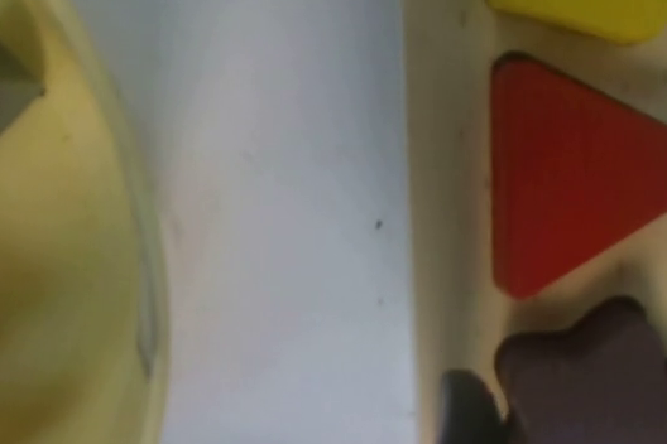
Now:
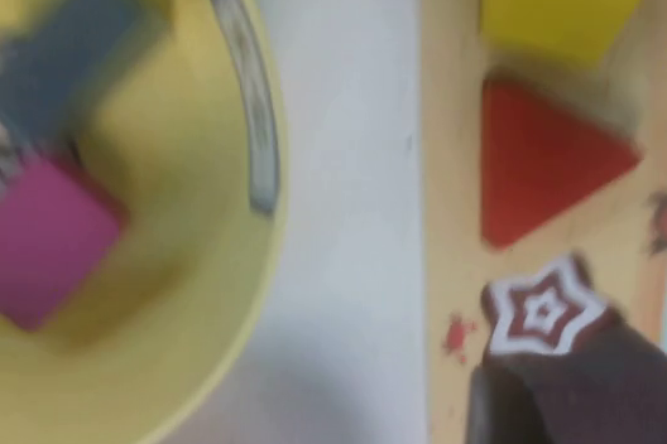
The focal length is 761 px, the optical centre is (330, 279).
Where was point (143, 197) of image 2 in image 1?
[7, 309]
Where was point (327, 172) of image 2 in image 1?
[262, 271]
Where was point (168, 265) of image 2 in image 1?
[43, 399]
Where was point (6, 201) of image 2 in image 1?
out of view
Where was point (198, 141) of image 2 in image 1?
[80, 236]
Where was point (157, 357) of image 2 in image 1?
out of view
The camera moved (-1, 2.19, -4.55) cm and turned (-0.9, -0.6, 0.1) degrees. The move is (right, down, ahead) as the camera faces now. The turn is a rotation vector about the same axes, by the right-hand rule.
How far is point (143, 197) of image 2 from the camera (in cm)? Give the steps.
In image 1: (7, 309)
Lens distortion: small
Corrected for the turn = (7, 309) rotated by (0.9, 0.6, -0.1) degrees = (17, 297)
Parallax in x = 17 - 143 = -126 px
Pixels from centre = 17 - 330 = -313 px
Depth = (focal length * move right - pixels from centre * move ahead) / parallax = (761 * (-1) - (-313) * (-4.55)) / (-126) = (-761 - 1424.15) / (-126) = -2185.15 / (-126) = 17.3 cm
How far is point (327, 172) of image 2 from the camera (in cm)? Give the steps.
In image 1: (262, 271)
Lens distortion: small
Corrected for the turn = (262, 271) rotated by (0.9, 0.6, -0.1) degrees = (270, 259)
Parallax in y = 259 - 172 = 87 px
Pixels from centre = 259 - 279 = -20 px
Depth = (focal length * move down - pixels from centre * move ahead) / parallax = (761 * 2.19 - (-20) * (-4.55)) / 87 = (1666.59 - 91) / 87 = 1575.59 / 87 = 18.1 cm
